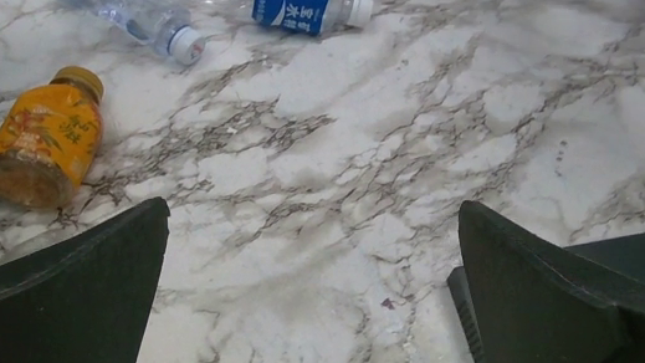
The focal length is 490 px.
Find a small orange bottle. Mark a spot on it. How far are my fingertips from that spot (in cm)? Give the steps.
Where the fingertips would meet: pixel (312, 212), depth ≈ 14.9 cm
Small orange bottle: pixel (36, 162), depth ≈ 32.8 cm
Forward = object depth − fingertip depth = 32.8 − 14.9 = 17.9 cm
Right of the fingertips ≈ -19.6 cm
Down from the fingertips ≈ -1.1 cm
Total distance = √(forward² + right² + down²) = √(17.9² + (-19.6)² + (-1.1)²) = 26.6 cm
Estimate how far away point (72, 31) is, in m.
0.486
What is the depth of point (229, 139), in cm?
42.0
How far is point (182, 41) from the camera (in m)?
0.441
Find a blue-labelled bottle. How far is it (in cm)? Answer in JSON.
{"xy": [154, 20], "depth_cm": 44.1}
